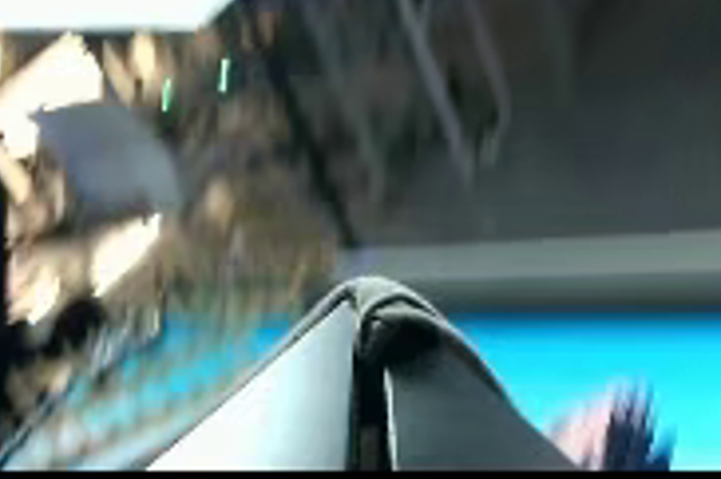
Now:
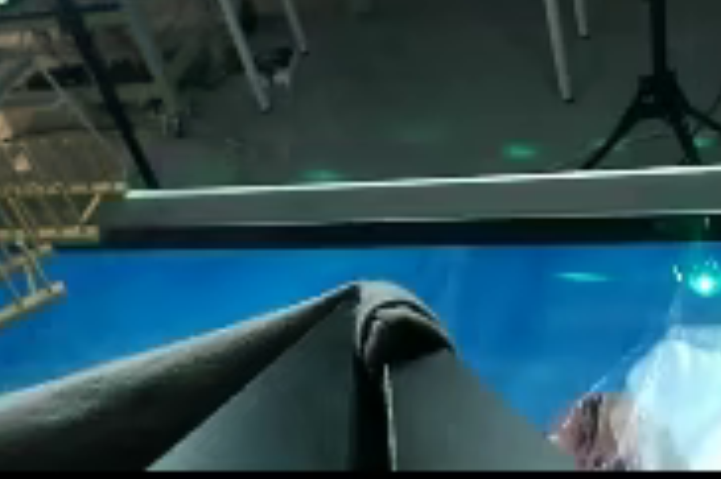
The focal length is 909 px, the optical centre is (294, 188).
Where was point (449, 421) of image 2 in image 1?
on the gripper
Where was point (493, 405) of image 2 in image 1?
on the gripper
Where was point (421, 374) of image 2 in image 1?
on the gripper
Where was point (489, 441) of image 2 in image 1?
on the gripper
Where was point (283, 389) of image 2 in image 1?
on the gripper
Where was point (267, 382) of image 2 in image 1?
on the gripper
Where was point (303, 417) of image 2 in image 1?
on the gripper
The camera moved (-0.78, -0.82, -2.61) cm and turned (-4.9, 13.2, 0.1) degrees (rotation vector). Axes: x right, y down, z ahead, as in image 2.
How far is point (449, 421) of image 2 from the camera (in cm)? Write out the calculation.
Match in image 1: it moves with the camera, so can't triangulate
Estimated depth ≈ 11.4 cm
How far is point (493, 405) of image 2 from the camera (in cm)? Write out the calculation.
Match in image 1: it moves with the camera, so can't triangulate
Estimated depth ≈ 12.0 cm
